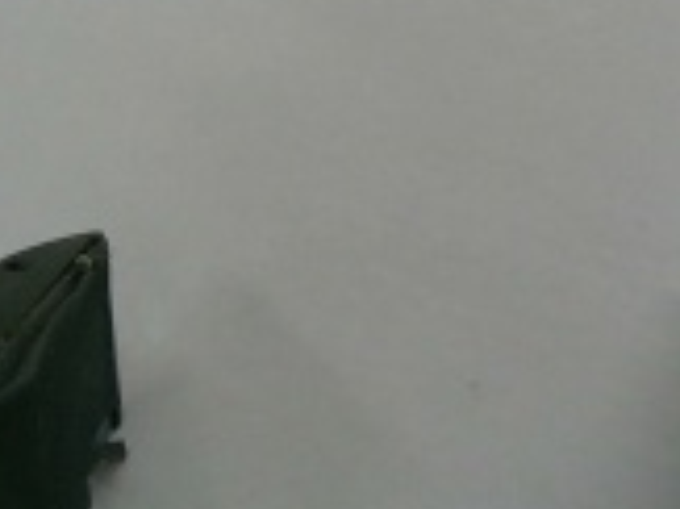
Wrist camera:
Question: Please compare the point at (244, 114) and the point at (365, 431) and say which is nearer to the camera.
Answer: The point at (365, 431).

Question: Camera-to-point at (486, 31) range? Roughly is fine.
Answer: 14 cm.

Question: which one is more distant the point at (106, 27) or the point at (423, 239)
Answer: The point at (106, 27).

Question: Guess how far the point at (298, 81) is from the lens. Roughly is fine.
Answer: 13 cm.

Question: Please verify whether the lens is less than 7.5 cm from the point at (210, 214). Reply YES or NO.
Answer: NO.

